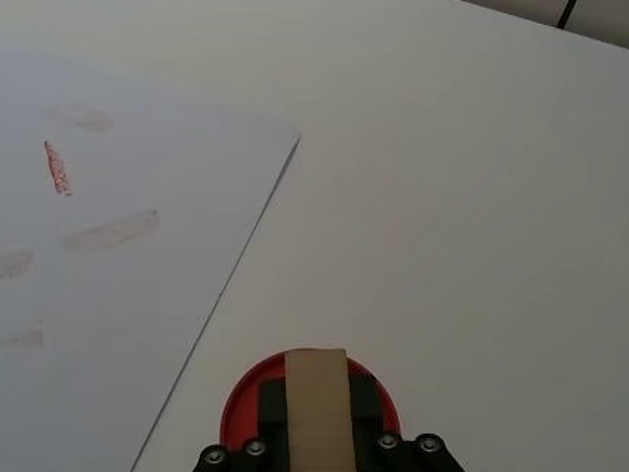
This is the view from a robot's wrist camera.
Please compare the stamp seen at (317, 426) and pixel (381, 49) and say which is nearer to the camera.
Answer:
stamp seen at (317, 426)
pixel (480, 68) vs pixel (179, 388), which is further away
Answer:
pixel (480, 68)
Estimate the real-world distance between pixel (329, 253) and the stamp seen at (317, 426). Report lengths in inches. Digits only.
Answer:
5
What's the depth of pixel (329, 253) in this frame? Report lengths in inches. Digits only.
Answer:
10
